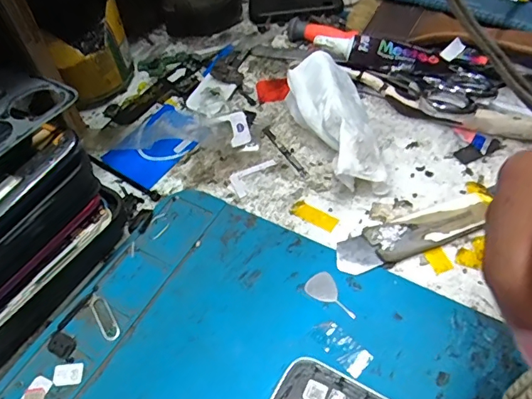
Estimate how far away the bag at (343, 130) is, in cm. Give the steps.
Edges: (296, 65), (387, 191)
Physical span across the line of sight ≈ 9.1 cm
Apparent span = √((387 − 296)² + (191 − 65)²) = 155 px
Focal length ≈ 470 px
Depth = focal length × physical span / apparent span = 470 × 9.1 / 155 = 27.6 cm
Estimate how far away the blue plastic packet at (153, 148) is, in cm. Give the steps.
Edges: (124, 175), (189, 113)
Physical span across the line of sight ≈ 5.5 cm
Apparent span = √((189 − 124)² + (175 − 113)²) = 90 px
Depth = focal length × physical span / apparent span = 470 × 5.5 / 90 = 28.7 cm
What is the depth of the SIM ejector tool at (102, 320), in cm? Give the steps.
Edges: (92, 294), (115, 340)
Physical span across the line of sight ≈ 2.4 cm
Apparent span = √((115 − 92)² + (340 − 294)²) = 51 px
Depth = focal length × physical span / apparent span = 470 × 2.4 / 51 = 22.1 cm
